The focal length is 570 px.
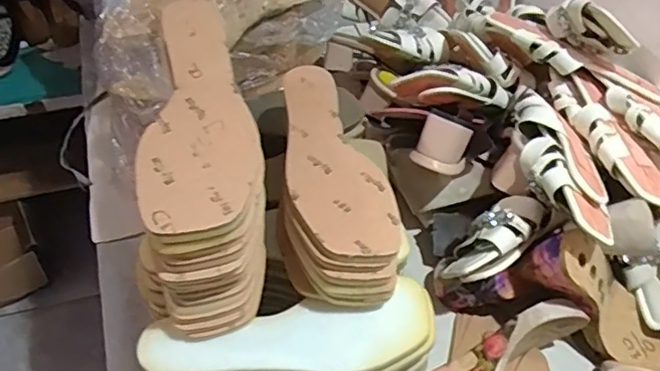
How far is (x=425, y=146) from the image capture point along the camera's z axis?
2.100 feet

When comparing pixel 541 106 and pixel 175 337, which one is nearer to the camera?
pixel 175 337

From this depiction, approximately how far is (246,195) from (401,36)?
480 mm

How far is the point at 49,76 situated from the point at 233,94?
864 mm

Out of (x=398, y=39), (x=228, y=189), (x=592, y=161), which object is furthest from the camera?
(x=398, y=39)

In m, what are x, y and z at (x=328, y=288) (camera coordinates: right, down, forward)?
(-0.001, 0.083, 0.468)

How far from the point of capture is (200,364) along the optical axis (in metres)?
0.460

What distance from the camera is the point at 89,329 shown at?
154.6 centimetres

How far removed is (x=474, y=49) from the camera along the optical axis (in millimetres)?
751

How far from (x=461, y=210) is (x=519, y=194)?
0.094 metres

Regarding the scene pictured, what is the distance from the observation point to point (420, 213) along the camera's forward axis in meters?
0.758

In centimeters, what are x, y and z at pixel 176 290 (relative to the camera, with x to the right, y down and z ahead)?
(-11.5, 7.8, 43.3)

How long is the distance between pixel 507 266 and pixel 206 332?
0.327m

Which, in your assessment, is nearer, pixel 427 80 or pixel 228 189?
pixel 228 189

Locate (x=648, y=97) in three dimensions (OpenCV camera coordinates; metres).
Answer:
(0.384, -0.107, 0.684)

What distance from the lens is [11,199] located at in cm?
148.9

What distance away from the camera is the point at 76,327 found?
1537 millimetres

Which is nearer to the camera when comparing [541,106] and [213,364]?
[213,364]

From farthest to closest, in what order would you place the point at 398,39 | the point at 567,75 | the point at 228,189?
the point at 398,39 → the point at 567,75 → the point at 228,189

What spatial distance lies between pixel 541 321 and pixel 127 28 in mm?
577

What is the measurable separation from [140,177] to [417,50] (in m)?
0.493

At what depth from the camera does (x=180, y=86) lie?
46.1cm

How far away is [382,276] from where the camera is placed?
465 millimetres
